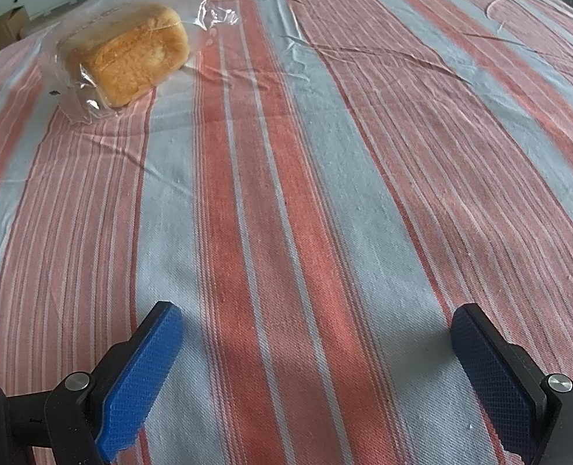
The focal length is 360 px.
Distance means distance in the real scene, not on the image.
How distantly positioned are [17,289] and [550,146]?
283mm

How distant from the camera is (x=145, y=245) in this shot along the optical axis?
14.0cm

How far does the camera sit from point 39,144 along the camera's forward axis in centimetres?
18.9

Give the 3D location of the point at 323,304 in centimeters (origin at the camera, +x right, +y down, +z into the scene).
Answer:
(1.3, 2.5, 12.1)

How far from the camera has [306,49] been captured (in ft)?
0.711

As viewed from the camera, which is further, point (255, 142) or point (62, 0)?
point (62, 0)

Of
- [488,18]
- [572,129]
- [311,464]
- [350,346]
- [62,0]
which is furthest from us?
[62,0]

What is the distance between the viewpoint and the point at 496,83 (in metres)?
0.188

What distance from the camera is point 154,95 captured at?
0.200 metres

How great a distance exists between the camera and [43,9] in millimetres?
1866

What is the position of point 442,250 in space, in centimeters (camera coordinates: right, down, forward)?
(5.9, 0.8, 12.8)

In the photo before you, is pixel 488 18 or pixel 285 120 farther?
pixel 488 18

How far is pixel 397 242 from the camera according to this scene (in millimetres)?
132

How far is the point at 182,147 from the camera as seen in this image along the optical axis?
0.562 feet

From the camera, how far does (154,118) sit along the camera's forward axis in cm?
18.7

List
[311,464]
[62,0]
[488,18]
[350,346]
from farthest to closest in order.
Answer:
[62,0] > [488,18] > [350,346] > [311,464]

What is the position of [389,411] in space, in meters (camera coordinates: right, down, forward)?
(0.031, 0.057, 0.099)

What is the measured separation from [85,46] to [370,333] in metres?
0.207

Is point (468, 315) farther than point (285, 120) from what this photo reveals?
No

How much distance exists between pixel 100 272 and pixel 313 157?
10.6cm

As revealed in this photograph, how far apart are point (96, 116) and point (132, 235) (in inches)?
4.10

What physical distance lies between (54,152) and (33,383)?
0.449 feet

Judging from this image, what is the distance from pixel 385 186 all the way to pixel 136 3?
192mm
